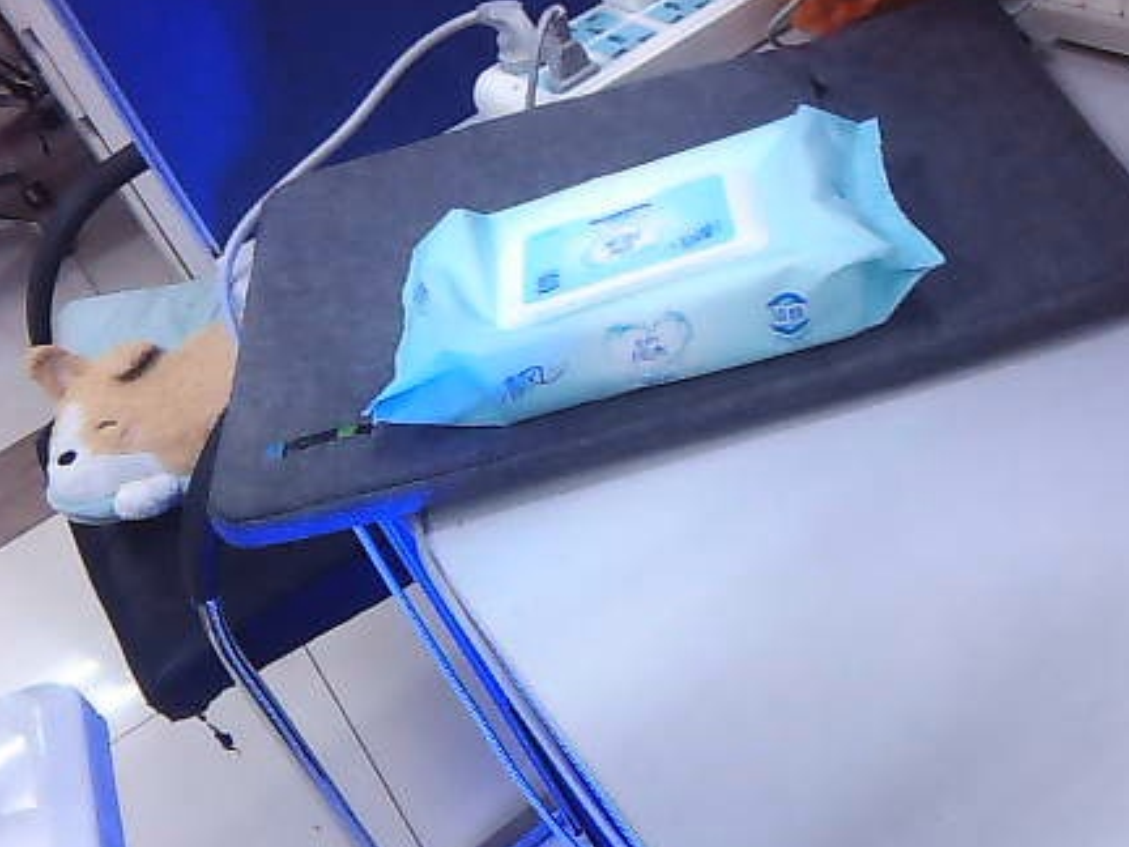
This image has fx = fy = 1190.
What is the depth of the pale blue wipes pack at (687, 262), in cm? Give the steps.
Actual span ≈ 21.4 cm
Endpoints: (399, 347), (895, 201)
Span in pixels = √((895 − 399)² + (347 − 201)²) = 517 px
Distance = focal length × actual span / span in pixels = 1190 × 21.4 / 517 = 49.3 cm
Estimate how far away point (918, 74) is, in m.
0.597
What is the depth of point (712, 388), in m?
0.487
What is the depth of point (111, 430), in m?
1.094
